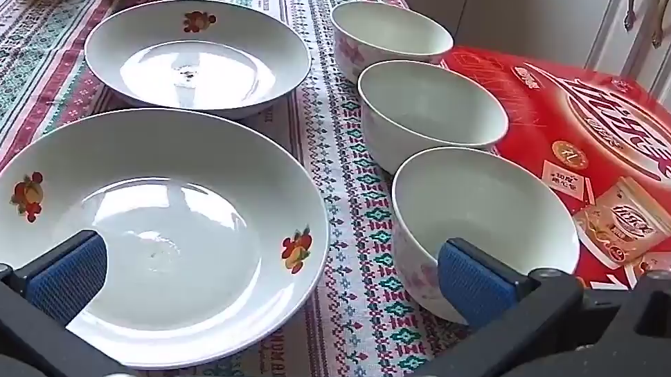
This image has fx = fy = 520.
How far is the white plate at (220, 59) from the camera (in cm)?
41.6
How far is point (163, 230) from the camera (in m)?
0.278
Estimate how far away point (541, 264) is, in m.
0.248
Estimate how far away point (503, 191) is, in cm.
28.6
